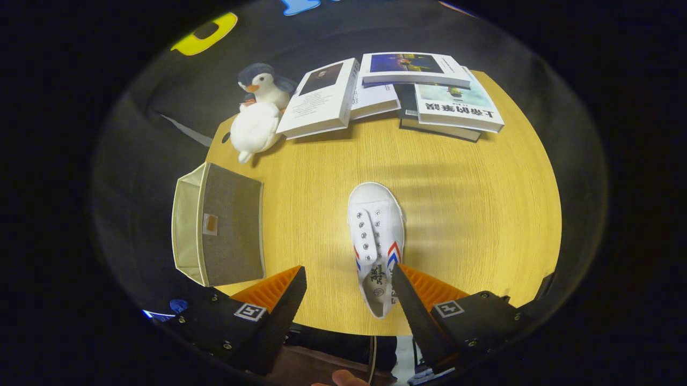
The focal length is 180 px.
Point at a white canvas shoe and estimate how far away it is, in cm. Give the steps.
Pixel: (375, 242)
Edges: (354, 253), (404, 246)
Size in the image = sqrt((404 - 354)^2 + (253 - 246)^2) = 50 px
Real size ≈ 7.5 cm
Distance = focal length * real size / size in the image = 180 * 7.5 / 50 = 27.0 cm
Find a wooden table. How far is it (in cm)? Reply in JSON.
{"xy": [472, 214], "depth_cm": 25.3}
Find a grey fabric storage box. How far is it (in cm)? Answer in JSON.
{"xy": [220, 231], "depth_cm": 27.9}
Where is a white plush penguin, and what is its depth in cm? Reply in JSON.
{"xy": [257, 112], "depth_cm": 34.4}
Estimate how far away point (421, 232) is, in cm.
27.9
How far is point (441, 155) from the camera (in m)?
0.292
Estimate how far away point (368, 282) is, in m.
0.237
